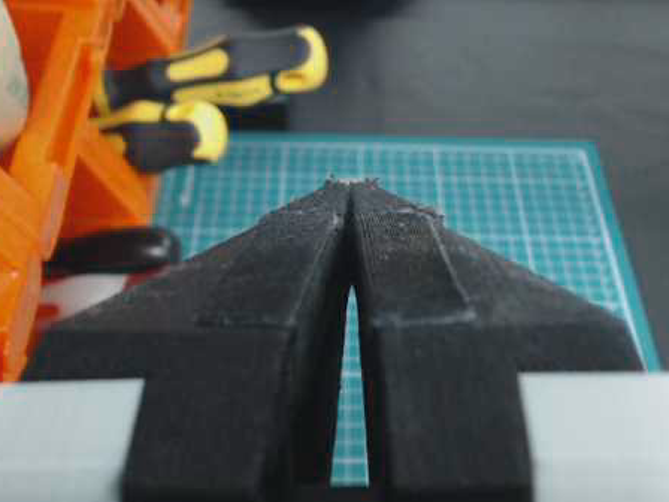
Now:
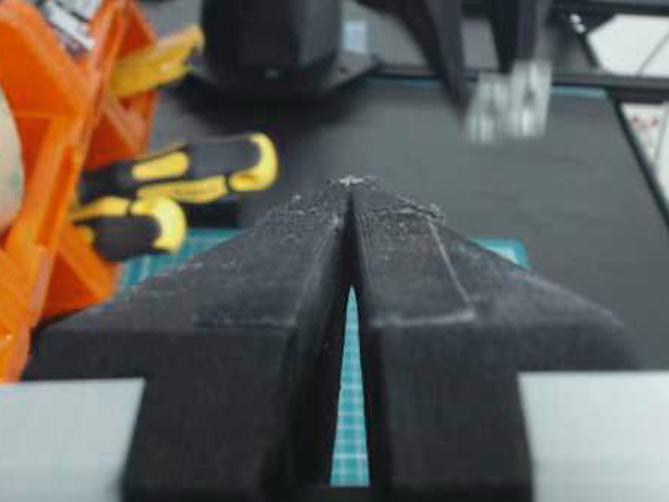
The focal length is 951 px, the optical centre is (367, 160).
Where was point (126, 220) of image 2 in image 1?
[160, 127]
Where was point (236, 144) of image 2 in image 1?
[282, 39]
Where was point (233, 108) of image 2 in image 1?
[279, 1]
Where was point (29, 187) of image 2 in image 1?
[36, 92]
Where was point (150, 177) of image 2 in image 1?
[186, 77]
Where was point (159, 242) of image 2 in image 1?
[198, 152]
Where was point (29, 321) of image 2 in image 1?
[40, 254]
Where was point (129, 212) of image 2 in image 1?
[163, 118]
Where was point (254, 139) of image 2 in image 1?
[302, 34]
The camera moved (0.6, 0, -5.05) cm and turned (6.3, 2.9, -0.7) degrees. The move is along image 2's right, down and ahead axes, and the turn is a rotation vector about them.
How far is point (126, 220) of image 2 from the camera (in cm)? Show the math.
Match in image 1: (160, 127)
Lens distortion: small
Corrected for the turn = (160, 127) rotated by (-6.3, -2.9, 0.7) degrees = (108, 229)
Parallax in x = 108 − 126 = -18 px
Pixels from centre = 108 − 367 = -259 px
Depth = (focal length × move right − pixels from centre × move ahead) ÷ parallax = (951 × 0.6 − (-259) × (-5.05)) ÷ (-18) = (570.6 − 1307.95) ÷ (-18) = -737.35 ÷ (-18) = 41.0 cm
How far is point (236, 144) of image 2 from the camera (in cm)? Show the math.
Match in image 1: (282, 39)
Lens distortion: small
Corrected for the turn = (282, 39) rotated by (-6.3, -2.9, 0.7) degrees = (235, 143)
Parallax in x = 235 − 236 = -1 px, too small to triangulate
Depth ≈ 43.9 cm
